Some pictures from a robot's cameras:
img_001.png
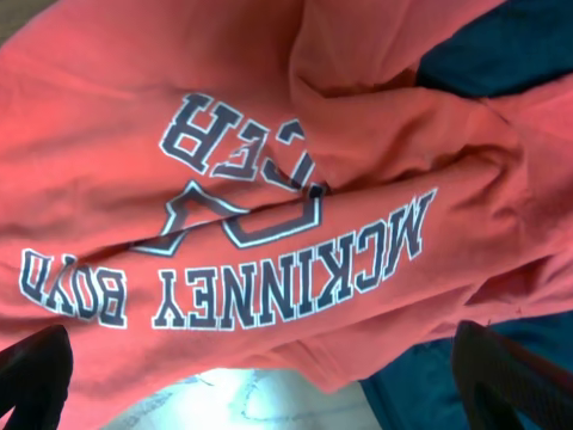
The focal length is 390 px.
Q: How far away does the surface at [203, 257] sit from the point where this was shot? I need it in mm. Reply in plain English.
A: Close to 266 mm.
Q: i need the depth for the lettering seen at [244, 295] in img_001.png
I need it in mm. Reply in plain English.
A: 268 mm.
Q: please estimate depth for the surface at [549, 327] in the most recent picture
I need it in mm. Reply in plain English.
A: 287 mm from the camera.
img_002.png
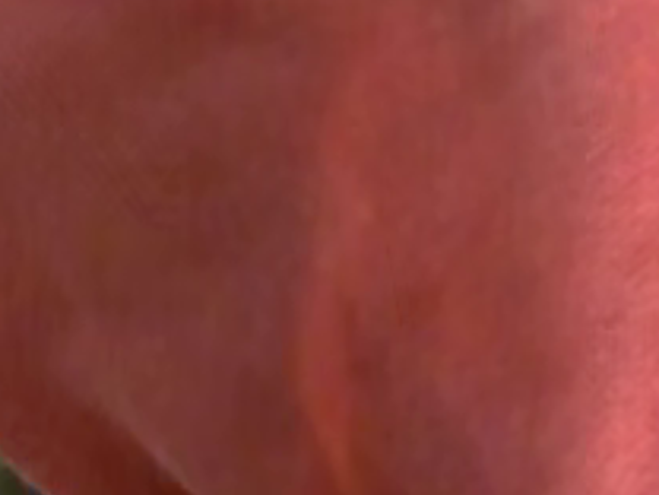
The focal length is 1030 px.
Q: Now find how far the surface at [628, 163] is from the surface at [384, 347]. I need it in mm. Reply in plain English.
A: Somewhere around 36 mm.
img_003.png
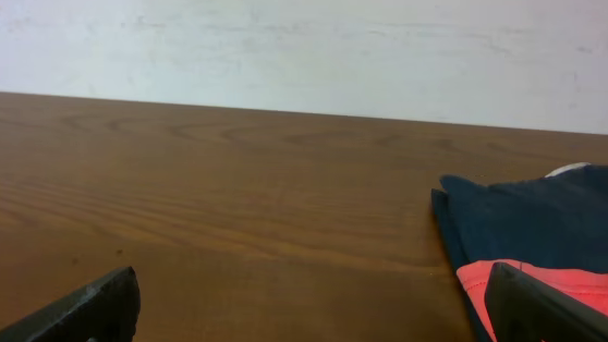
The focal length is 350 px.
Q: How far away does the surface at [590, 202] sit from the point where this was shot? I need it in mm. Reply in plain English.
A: Depth: 334 mm.
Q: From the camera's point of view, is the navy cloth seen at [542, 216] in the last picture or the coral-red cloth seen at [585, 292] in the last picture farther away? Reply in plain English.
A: The navy cloth sits farther back.
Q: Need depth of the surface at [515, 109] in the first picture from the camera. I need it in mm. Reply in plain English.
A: The camera is 266 mm from the surface at [515, 109] in the first picture.
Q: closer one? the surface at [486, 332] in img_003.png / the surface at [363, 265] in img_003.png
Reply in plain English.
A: The surface at [486, 332] in img_003.png, it seems.
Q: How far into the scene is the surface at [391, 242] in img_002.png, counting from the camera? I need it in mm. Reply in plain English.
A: I'd say 119 mm.
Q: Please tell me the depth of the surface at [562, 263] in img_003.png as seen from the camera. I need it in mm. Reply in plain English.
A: It's about 282 mm away.
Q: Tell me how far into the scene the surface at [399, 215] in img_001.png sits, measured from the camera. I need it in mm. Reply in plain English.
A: Depth: 264 mm.
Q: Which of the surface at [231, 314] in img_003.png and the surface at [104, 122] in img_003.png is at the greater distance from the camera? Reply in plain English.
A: The surface at [104, 122] in img_003.png is further away.
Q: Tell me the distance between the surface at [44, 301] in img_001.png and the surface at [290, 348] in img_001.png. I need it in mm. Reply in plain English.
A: Close to 181 mm.
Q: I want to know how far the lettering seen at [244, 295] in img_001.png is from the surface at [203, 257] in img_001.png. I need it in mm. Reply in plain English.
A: Estimated: 39 mm.
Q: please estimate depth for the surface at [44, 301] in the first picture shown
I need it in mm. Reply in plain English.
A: About 267 mm.
